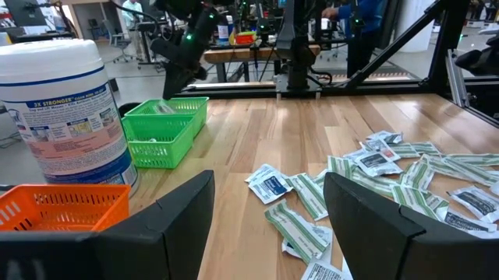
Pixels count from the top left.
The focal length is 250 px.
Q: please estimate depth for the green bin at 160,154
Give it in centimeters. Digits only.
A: 42
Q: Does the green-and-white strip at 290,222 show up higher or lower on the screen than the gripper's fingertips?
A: lower
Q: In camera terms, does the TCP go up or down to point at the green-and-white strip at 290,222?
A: down
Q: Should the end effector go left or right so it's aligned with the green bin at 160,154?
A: left
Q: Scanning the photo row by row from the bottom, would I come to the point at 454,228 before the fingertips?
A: yes
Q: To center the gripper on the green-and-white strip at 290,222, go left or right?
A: right
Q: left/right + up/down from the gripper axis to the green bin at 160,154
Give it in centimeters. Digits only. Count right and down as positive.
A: [-16, 11]
